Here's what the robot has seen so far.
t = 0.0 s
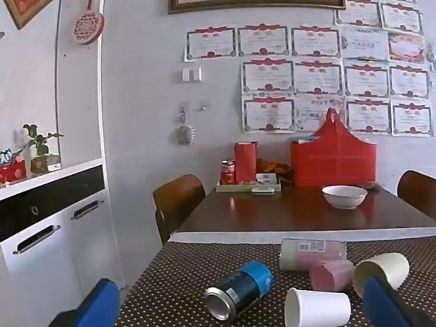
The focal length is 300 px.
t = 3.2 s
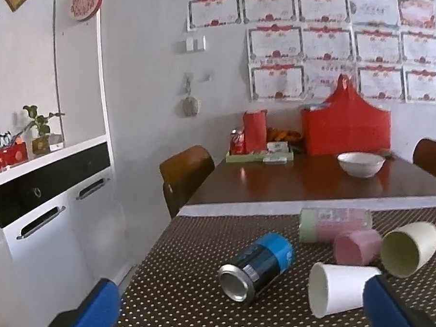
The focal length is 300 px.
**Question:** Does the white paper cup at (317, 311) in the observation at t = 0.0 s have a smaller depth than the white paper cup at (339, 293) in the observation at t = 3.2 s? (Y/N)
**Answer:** N

